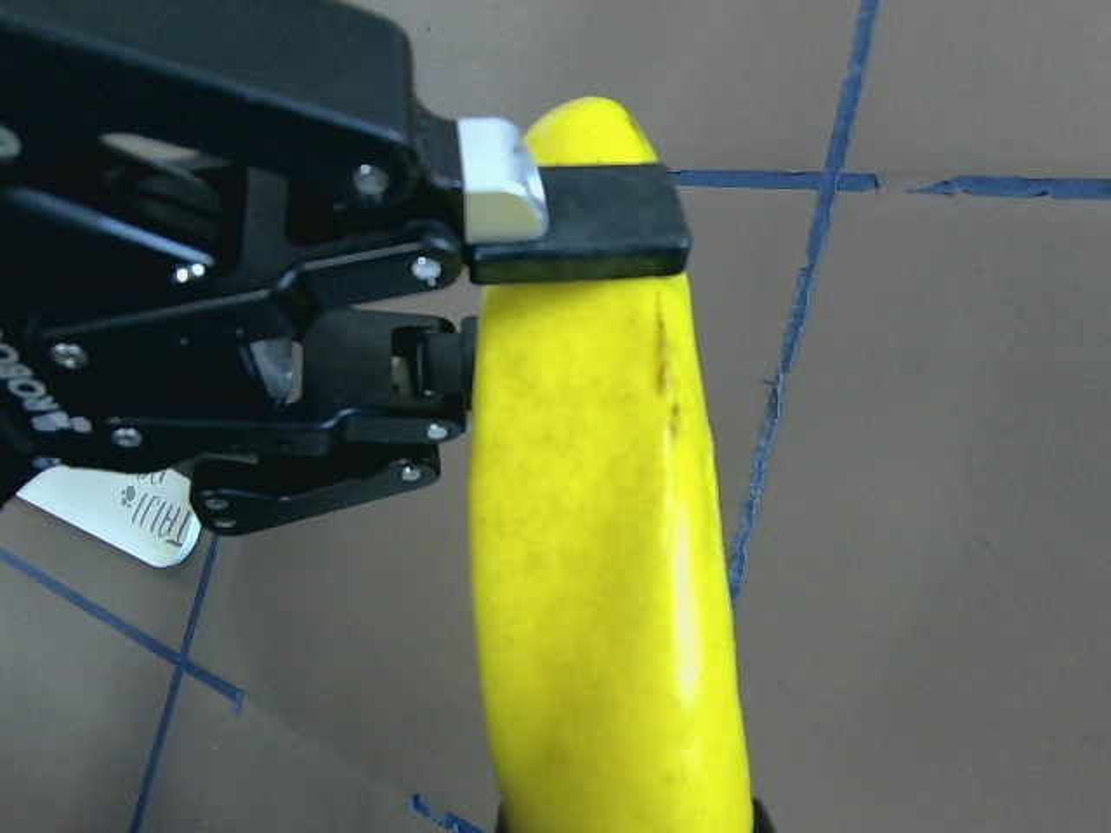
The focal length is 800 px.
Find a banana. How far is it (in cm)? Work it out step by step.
Location: (603, 616)
Endpoints: (473, 575), (723, 548)
Span in the image = sqrt((723 - 473)^2 + (575 - 548)^2) = 251 px
Real span: about 4.2 cm
Distance = focal length * real span / span in the image = 800 * 4.2 / 251 = 13.4 cm
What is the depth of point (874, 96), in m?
0.416
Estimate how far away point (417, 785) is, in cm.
48.2
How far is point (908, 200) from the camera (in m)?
0.398
